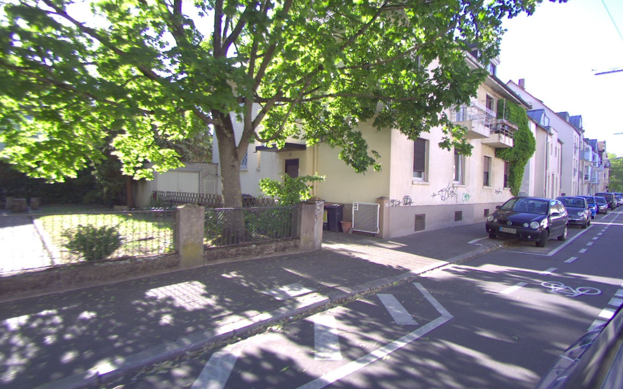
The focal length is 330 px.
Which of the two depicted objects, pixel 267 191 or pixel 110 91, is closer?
pixel 110 91

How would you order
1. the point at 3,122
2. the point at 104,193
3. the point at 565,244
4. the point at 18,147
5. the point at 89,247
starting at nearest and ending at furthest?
the point at 89,247
the point at 3,122
the point at 18,147
the point at 565,244
the point at 104,193

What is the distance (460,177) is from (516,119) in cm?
525

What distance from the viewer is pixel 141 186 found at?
16420 mm

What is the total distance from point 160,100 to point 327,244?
5782mm

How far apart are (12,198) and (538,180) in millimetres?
36294

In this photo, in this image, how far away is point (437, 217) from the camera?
12.9 m

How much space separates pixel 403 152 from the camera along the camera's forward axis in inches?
429

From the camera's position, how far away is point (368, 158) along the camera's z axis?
9.57 m

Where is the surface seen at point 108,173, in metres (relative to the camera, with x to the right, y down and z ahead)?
(-10.66, -1.08, 17.08)

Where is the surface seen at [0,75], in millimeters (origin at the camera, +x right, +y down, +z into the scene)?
(-3382, -1245, 3516)

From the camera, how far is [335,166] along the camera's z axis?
12.1 m

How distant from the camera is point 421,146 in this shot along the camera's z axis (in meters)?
12.1

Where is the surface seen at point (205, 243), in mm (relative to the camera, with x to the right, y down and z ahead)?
(-2023, 906, 6260)

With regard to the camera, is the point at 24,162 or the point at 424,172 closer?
the point at 24,162

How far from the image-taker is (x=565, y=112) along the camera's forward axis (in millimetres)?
40693

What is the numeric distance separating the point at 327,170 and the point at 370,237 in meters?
3.32

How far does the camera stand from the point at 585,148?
42814 mm

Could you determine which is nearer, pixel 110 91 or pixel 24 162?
pixel 110 91

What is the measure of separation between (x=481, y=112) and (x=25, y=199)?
75.4 feet

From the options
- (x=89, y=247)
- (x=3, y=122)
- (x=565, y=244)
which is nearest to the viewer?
(x=89, y=247)

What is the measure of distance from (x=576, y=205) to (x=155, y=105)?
63.7 feet

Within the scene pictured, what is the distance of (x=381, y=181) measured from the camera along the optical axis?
10733 millimetres
